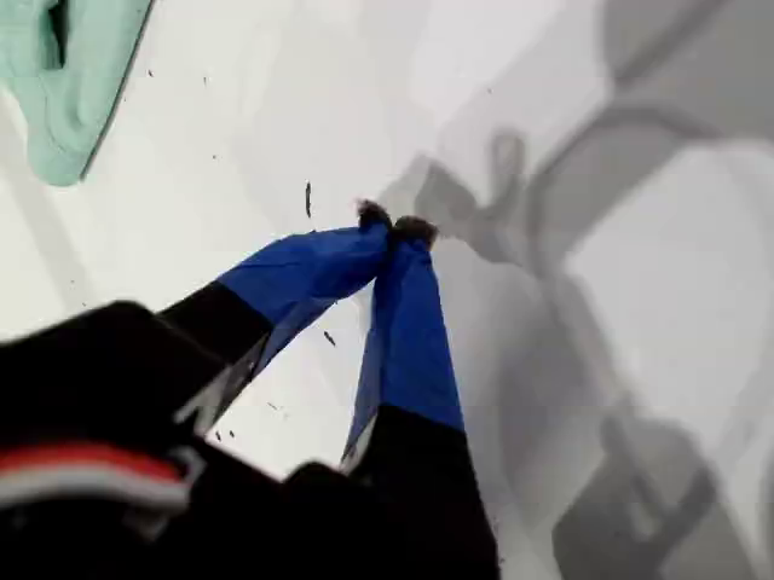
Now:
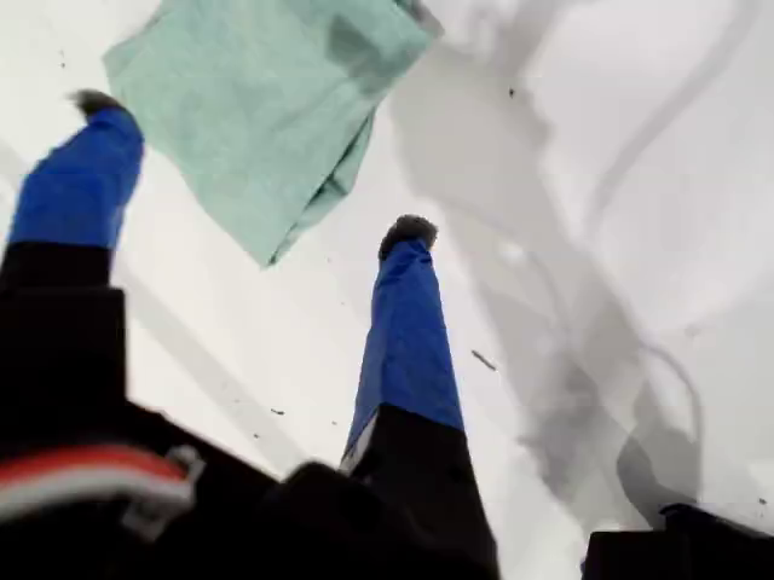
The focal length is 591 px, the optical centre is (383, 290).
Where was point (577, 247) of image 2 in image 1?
[497, 127]
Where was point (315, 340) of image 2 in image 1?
[148, 253]
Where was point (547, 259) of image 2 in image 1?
[445, 148]
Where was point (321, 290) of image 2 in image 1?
[153, 178]
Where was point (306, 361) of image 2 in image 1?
[139, 283]
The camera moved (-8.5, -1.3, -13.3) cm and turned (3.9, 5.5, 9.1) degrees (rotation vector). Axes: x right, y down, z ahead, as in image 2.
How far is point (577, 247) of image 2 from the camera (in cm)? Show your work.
Match in image 1: (497, 127)
Lens distortion: small
Corrected for the turn = (497, 127) rotated by (-3.9, -5.5, -9.1) degrees = (415, 160)
Parallax in x = 415 − 577 = -162 px
Pixels from centre = 415 − 383 = 32 px
Depth = (focal length × move right − pixels from centre × move ahead) / parallax = (591 × (-8.5) − 32 × (-13.3)) / (-162) = (-5023.5 − (-425.6)) / (-162) = -4597.9 / (-162) = 28.4 cm
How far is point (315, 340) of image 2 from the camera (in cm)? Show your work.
Match in image 1: (148, 253)
Lens distortion: small
Corrected for the turn = (148, 253) rotated by (-3.9, -5.5, -9.1) degrees = (80, 336)
Parallax in x = 80 − 315 = -235 px
Pixels from centre = 80 − 383 = -303 px
Depth = (focal length × move right − pixels from centre × move ahead) / parallax = (591 × (-8.5) − (-303) × (-13.3)) / (-235) = (-5023.5 − 4029.9) / (-235) = -9053.4 / (-235) = 38.5 cm
